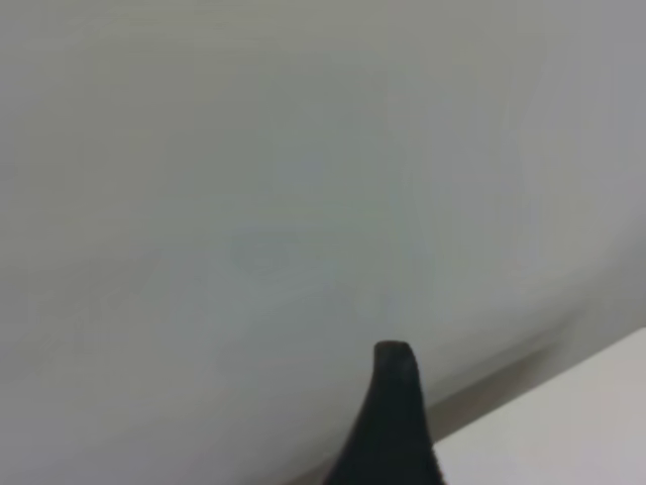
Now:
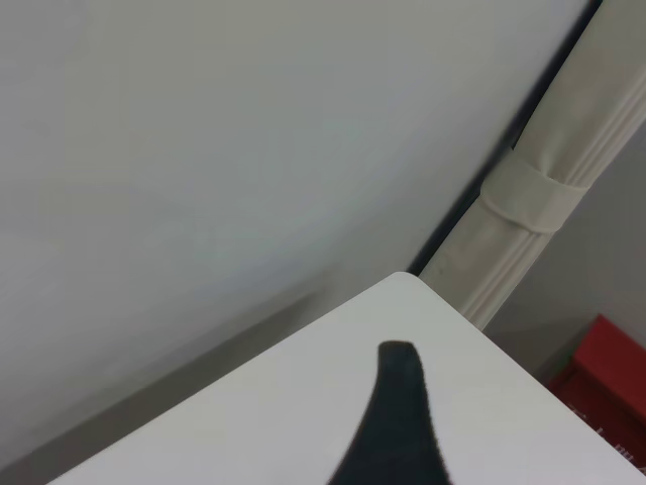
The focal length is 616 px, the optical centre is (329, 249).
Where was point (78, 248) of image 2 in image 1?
[346, 292]
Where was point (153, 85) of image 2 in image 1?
[420, 147]
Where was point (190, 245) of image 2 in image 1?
[437, 289]
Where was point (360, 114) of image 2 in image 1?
[612, 155]
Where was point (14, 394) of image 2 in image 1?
[286, 420]
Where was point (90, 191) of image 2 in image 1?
[360, 243]
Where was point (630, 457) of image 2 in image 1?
out of view
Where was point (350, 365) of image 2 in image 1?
[600, 419]
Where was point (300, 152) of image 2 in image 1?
[547, 196]
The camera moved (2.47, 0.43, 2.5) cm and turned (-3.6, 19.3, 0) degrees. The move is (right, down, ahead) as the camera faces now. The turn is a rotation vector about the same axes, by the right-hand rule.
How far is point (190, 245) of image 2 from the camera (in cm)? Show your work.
Match in image 1: (437, 289)
Lens distortion: small
Without the rotation = (437, 289) rotated by (3.6, -19.3, 0) degrees = (227, 250)
Parallax in x = 227 − 190 = 37 px
Pixels from centre = 227 − 329 = -102 px
Depth = (focal length × move right − pixels from centre × move ahead) ÷ parallax = (616 × 2.47 − (-102) × 2.5) ÷ 37 = (1521.52 − (-255)) ÷ 37 = 1776.52 ÷ 37 = 48.0 cm
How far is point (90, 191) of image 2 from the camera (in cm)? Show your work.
Match in image 1: (360, 243)
Lens distortion: small
Without the rotation = (360, 243) rotated by (3.6, -19.3, 0) degrees = (147, 203)
Parallax in x = 147 − 90 = 57 px
Pixels from centre = 147 − 329 = -182 px
Depth = (focal length × move right − pixels from centre × move ahead) ÷ parallax = (616 × 2.47 − (-182) × 2.5) ÷ 57 = (1521.52 − (-455)) ÷ 57 = 1976.52 ÷ 57 = 34.7 cm
